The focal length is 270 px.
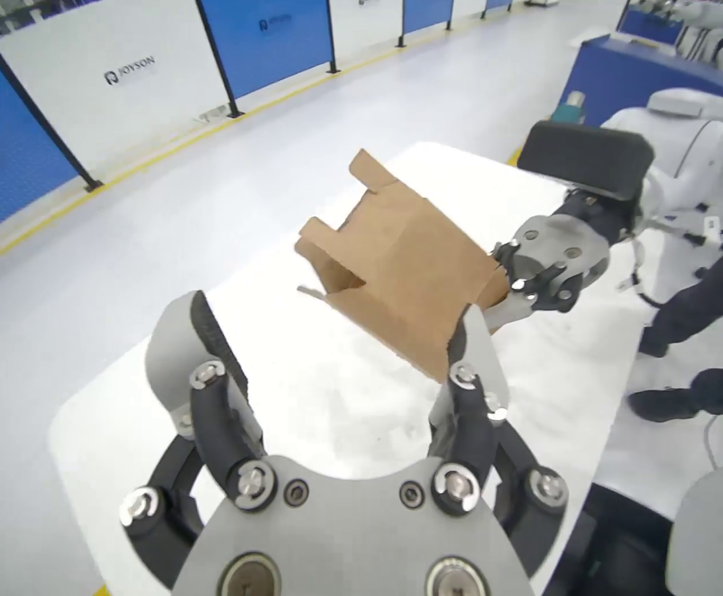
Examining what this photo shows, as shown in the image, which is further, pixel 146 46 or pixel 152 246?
pixel 146 46

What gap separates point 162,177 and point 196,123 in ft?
2.48

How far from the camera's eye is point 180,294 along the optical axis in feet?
4.28

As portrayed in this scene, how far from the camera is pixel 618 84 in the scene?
91.9cm

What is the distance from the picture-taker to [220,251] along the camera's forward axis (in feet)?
4.81

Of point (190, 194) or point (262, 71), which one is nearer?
point (190, 194)

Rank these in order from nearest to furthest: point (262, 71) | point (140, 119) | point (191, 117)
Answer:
point (140, 119)
point (191, 117)
point (262, 71)

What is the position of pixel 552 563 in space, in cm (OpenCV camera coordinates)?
(19.4, 26.8, 25.1)

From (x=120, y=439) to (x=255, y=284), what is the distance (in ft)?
0.95

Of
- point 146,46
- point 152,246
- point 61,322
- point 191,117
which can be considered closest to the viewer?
point 61,322

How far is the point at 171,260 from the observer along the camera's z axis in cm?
143.5

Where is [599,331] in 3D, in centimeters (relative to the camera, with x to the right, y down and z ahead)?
(35.5, 4.9, 40.3)

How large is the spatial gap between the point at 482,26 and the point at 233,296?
6.17m

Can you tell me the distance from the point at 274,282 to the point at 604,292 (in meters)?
0.55

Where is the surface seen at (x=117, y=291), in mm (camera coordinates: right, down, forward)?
(-1258, -34, 1315)

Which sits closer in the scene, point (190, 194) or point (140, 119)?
point (190, 194)

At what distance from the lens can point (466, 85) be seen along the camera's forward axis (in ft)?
8.87

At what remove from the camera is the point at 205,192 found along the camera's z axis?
1805 mm

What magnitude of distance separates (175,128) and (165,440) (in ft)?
9.27

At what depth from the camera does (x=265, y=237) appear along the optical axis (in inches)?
59.97

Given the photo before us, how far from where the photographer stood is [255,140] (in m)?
2.22

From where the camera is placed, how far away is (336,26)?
2824 mm

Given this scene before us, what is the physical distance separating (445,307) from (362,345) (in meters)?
0.23
